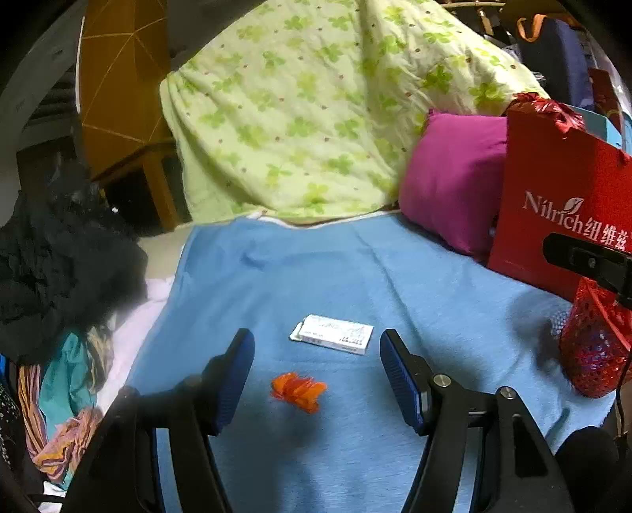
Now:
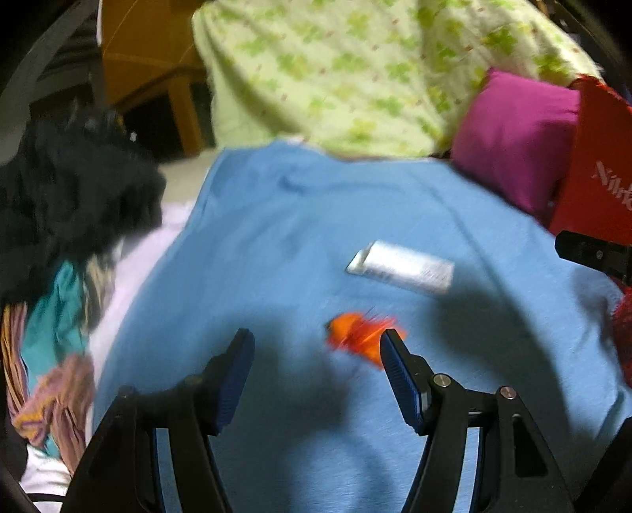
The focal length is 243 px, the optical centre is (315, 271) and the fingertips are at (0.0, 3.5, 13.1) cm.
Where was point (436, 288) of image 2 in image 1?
[354, 350]
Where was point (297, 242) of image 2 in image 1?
[254, 317]
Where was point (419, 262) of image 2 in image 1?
[342, 329]
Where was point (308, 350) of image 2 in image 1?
[259, 402]
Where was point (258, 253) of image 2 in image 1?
[225, 326]
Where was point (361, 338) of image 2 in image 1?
[293, 393]
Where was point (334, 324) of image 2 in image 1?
[275, 383]
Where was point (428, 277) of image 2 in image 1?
[347, 342]
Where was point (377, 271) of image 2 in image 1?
[310, 338]
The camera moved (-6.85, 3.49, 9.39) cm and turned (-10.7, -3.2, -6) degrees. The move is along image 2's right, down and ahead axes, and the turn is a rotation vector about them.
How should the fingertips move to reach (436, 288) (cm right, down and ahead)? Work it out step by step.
In image 1: (354, 350)
Lens distortion: too large to triangulate
Depth: about 24.4 cm
Right of the camera: about 13.3 cm
Down from the camera: about 1.9 cm
Offset = (right, down, depth) - fingertips = (13.3, 1.9, 24.4) - (0.0, 3.5, 13.1) = (13.3, -1.6, 11.3) cm
Would closing now pinch that exact spot? no
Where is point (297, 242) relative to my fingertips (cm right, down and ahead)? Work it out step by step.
In image 1: (254, 317)
Lens distortion: too large to triangulate
Depth: about 37.1 cm
Right of the camera = (x - centre x) * depth / focal length = (297 - 315) * 37.1 / 243 = -2.7 cm
Down from the camera = (y - centre y) * depth / focal length = (242 - 271) * 37.1 / 243 = -4.4 cm
Offset = (right, down, depth) - fingertips = (-2.7, -4.4, 37.1) - (0.0, 3.5, 13.1) = (-2.7, -7.9, 24.0) cm
Would closing now pinch that exact spot? no
